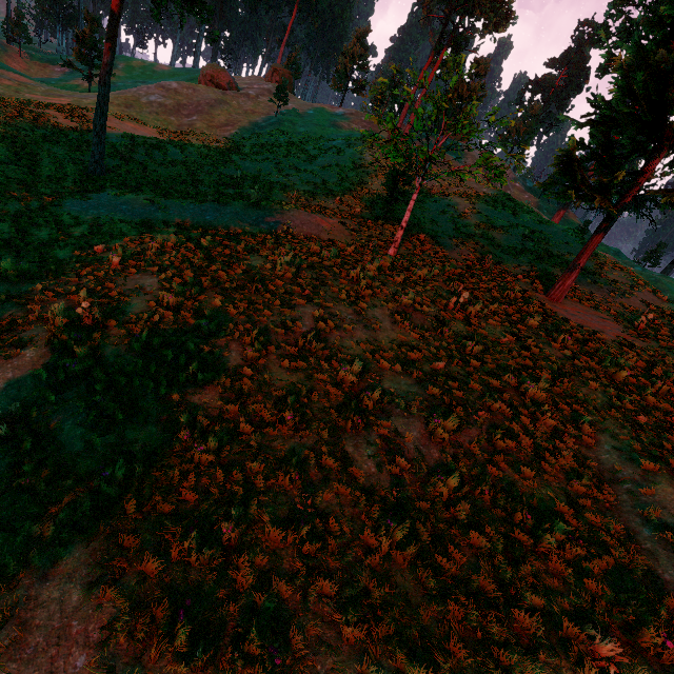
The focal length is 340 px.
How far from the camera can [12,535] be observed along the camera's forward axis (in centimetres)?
477

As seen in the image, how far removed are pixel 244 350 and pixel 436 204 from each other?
2089 cm

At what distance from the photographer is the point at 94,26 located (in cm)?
3697

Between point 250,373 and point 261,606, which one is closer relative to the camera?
point 261,606

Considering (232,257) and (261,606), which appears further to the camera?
(232,257)

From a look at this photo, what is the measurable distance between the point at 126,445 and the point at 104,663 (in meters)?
3.06

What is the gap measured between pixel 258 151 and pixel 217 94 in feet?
62.7

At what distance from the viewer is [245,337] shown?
8.02 m

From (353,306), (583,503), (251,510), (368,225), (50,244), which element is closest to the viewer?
(251,510)

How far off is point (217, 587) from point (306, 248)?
11.7 m

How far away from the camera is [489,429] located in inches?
275

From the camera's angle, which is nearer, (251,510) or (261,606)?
(261,606)

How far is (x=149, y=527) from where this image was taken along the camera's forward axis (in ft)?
16.1

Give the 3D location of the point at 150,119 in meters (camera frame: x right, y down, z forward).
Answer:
(-17.67, -20.56, 31.86)

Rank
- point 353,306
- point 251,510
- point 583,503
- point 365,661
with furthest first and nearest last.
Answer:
point 353,306 → point 583,503 → point 251,510 → point 365,661

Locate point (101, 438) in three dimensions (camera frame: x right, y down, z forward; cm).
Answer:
(-425, 183, 608)

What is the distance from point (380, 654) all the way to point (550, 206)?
58.6 meters

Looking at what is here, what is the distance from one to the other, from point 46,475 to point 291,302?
20.6 ft

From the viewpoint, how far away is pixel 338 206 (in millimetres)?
20469

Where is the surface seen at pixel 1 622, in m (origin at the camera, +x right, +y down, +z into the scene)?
(-3.95, 3.37, 3.97)

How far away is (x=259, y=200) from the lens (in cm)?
1689

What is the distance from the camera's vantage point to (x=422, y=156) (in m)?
13.6

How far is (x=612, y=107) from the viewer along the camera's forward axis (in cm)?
1244
